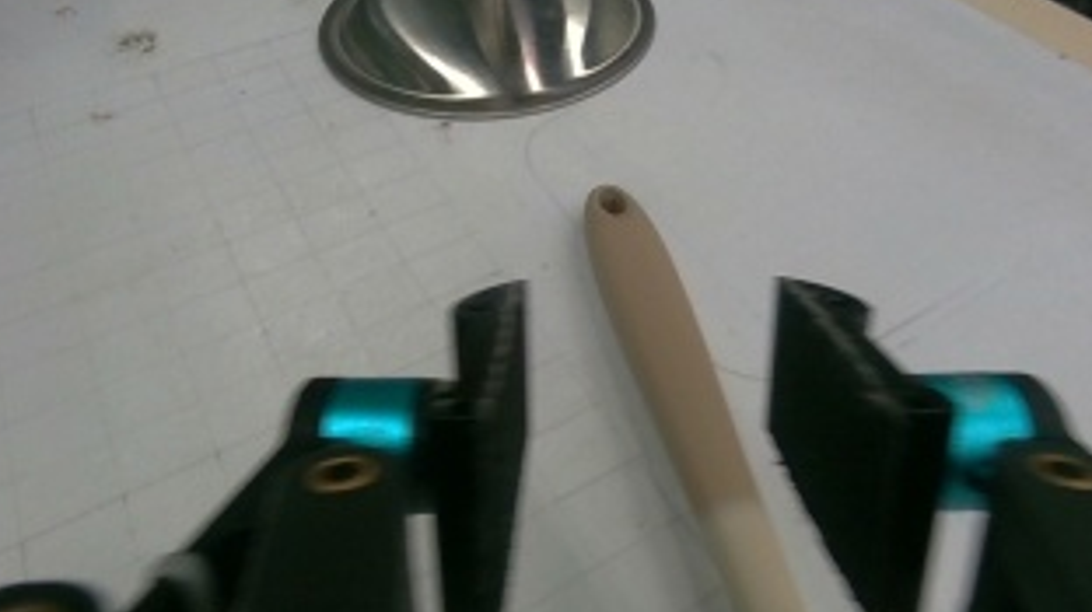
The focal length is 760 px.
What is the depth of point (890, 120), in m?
0.29
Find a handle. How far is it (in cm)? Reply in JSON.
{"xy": [642, 292], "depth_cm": 21.6}
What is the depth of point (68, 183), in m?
0.27
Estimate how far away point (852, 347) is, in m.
0.09
